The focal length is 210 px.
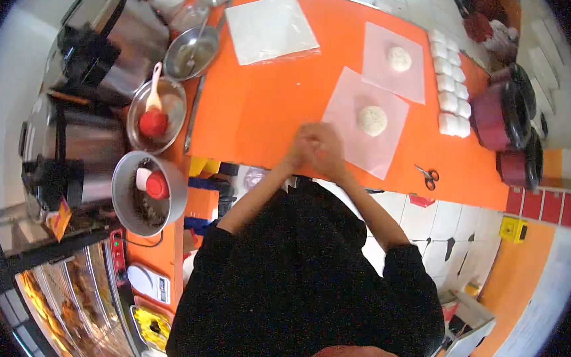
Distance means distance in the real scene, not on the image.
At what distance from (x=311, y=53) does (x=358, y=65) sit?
153mm

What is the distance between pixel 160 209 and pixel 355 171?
0.625 m

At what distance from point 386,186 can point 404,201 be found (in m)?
1.079

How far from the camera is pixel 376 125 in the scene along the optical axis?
1.647 feet

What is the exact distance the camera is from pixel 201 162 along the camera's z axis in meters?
1.153

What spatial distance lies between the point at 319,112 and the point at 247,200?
0.320 meters

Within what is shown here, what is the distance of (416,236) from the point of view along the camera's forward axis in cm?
148.3

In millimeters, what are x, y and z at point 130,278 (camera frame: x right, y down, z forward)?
(-595, 398, 553)

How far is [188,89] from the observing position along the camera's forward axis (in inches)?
21.14

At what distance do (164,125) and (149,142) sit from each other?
7.2 cm

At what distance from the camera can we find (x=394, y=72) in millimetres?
522

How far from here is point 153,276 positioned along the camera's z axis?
54.9 cm

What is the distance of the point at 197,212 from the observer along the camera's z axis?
106.2 cm

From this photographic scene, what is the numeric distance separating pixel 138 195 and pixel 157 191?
0.134 m

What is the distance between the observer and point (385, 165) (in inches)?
22.09

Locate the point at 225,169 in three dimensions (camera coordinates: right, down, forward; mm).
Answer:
(-370, -57, 1239)

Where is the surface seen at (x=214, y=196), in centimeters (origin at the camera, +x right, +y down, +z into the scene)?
(-39.0, 10.3, 108.0)

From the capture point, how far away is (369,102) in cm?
54.3
